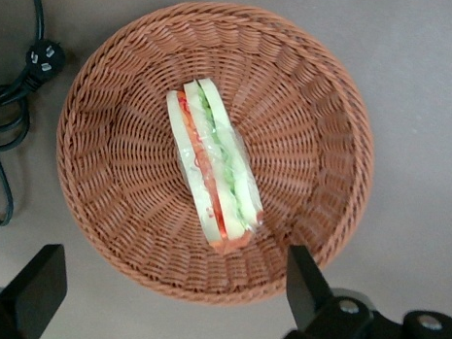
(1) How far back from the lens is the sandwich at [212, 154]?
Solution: 31.2 cm
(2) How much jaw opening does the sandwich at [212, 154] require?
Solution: 5.4 cm
